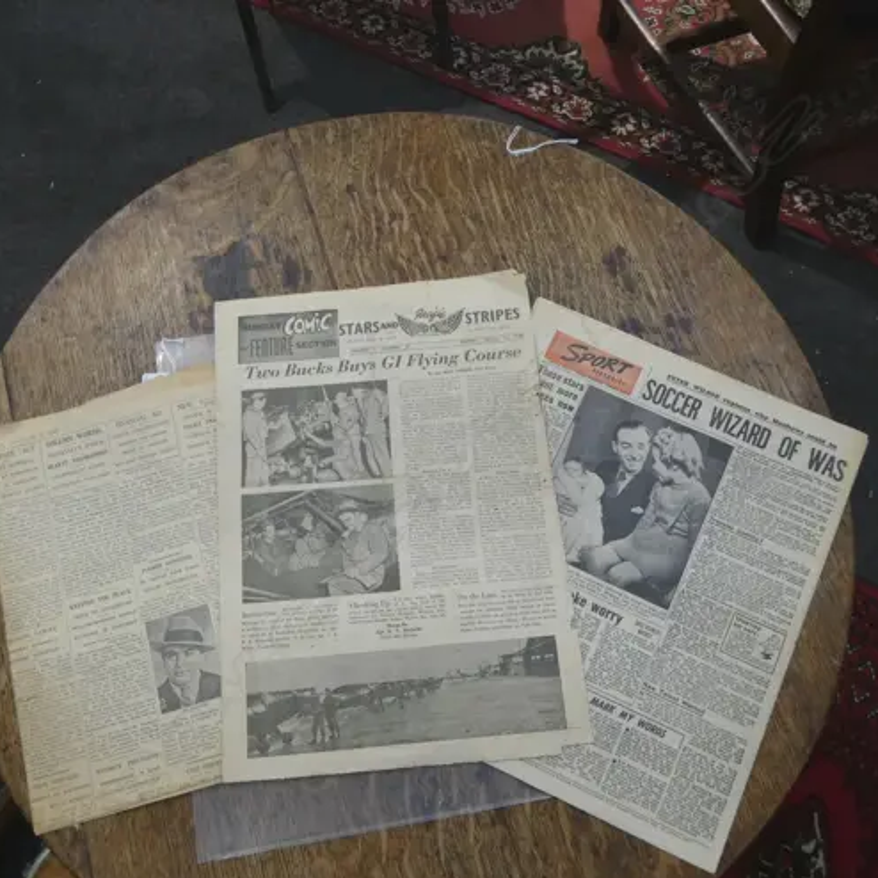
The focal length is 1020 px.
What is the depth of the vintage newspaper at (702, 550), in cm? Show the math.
Edge pixels: (702, 363), (548, 795)
True size ≈ 37.6 cm
Apparent size = √((702 - 548)² + (795 - 363)²) = 459 px
Depth = focal length · true size / apparent size = 1020 · 37.6 / 459 = 83.6 cm
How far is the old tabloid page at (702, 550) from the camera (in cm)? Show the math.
Edge pixels: (702, 363), (548, 795)
True size ≈ 37.6 cm
Apparent size = √((702 - 548)² + (795 - 363)²) = 459 px
Depth = focal length · true size / apparent size = 1020 · 37.6 / 459 = 83.6 cm
